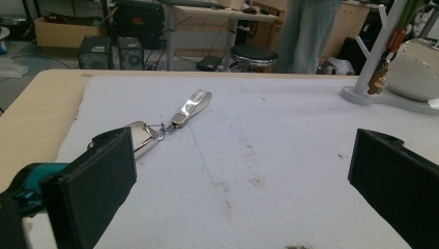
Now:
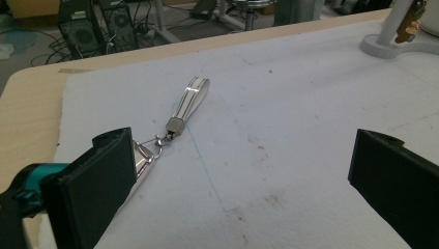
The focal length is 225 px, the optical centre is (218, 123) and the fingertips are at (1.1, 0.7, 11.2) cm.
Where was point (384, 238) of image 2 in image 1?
[348, 220]
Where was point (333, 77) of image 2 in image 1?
[315, 110]
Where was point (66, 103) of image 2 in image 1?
[87, 93]
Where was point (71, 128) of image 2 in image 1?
[89, 110]
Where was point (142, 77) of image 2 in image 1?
[154, 86]
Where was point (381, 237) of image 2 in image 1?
[346, 219]
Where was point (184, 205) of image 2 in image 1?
[179, 175]
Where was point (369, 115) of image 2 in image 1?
[343, 139]
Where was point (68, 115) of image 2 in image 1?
[88, 101]
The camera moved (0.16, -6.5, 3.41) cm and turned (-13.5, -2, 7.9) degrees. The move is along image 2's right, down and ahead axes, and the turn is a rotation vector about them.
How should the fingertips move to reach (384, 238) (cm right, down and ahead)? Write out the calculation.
Same point in image 1: (348, 220)
Lens distortion: small
Corrected for the turn = (348, 220) rotated by (13.5, 2, -7.9) degrees = (359, 145)
Shift in y = 145 - 238 = -93 px
Pixels from centre = 145 - 123 = 22 px
Depth = (focal length * move down - pixels from centre * move ahead) / shift = (225 * (-6.5) - 22 * 3.41) / (-93) = (-1462.5 - 75.02) / (-93) = -1537.52 / (-93) = 16.5 cm
Right of the camera: about 12.3 cm
Down from the camera: about 8.4 cm
Offset = (right, down, depth) - fingertips = (12.3, 8.4, 16.5) - (1.1, 0.7, 11.2) = (11.2, 7.7, 5.3) cm
Would closing now pinch that exact spot? no
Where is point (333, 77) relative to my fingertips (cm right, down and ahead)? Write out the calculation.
Same point in image 1: (315, 110)
Lens distortion: small
Corrected for the turn = (315, 110) rotated by (13.5, 2, -7.9) degrees = (323, 39)
Shift in y = 39 - 77 = -38 px
Pixels from centre = 39 - 123 = -84 px
Depth = (focal length * move down - pixels from centre * move ahead) / shift = (225 * (-6.5) - (-84) * 3.41) / (-38) = (-1462.5 - (-286.44)) / (-38) = -1176.06 / (-38) = 30.9 cm
Right of the camera: about 16.0 cm
Down from the camera: about -6.4 cm
Offset = (right, down, depth) - fingertips = (16.0, -6.4, 30.9) - (1.1, 0.7, 11.2) = (14.9, -7.1, 19.7) cm
Would closing now pinch that exact spot? no
